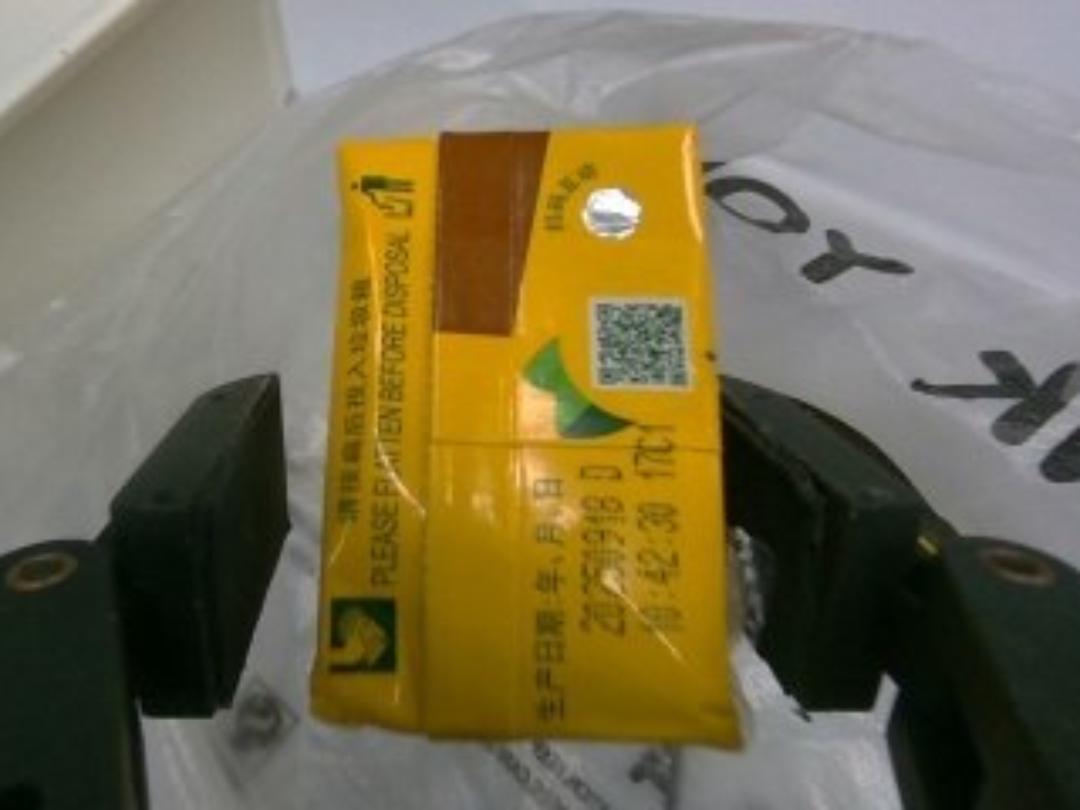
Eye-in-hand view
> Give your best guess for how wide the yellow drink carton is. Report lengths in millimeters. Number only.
39
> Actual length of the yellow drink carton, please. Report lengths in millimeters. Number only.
62
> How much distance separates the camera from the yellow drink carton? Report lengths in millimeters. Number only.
71
